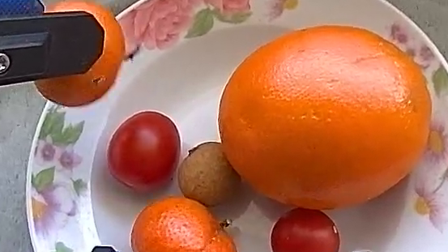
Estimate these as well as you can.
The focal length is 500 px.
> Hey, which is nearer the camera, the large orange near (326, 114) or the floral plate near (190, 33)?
the large orange
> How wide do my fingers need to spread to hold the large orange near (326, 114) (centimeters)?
7.1 centimeters
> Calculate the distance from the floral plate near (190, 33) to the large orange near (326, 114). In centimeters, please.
9.8 centimeters
